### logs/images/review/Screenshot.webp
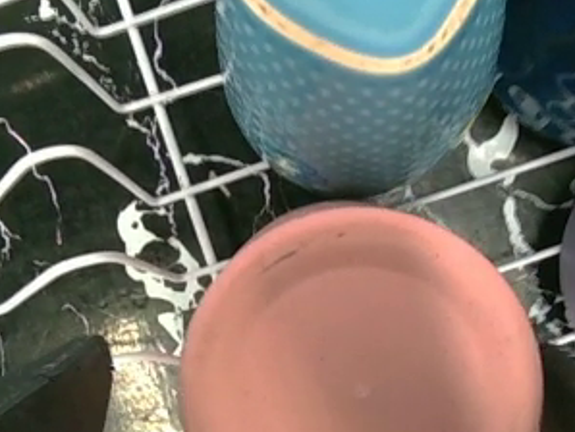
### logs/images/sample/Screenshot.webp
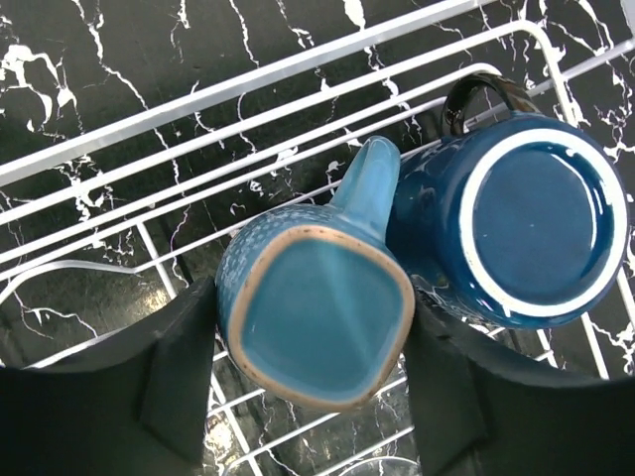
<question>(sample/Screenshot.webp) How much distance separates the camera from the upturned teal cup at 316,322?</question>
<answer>111 mm</answer>
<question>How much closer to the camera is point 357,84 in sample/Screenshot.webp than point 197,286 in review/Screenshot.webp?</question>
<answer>122 mm</answer>
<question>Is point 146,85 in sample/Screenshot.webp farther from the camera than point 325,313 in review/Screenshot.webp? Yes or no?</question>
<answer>Yes</answer>
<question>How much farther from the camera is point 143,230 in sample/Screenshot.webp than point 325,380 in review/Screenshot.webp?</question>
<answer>98 mm</answer>
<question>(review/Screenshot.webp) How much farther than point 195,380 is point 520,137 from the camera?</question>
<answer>149 mm</answer>
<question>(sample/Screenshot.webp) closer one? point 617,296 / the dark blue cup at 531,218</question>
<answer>The dark blue cup at 531,218</answer>
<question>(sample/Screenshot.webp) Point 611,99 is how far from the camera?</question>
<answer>259 mm</answer>
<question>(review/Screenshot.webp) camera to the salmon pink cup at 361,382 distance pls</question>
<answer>120 mm</answer>
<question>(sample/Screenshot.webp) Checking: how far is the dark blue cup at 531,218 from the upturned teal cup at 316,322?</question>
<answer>92 mm</answer>
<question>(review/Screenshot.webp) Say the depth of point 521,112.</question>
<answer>249 mm</answer>
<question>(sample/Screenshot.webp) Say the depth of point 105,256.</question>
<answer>219 mm</answer>
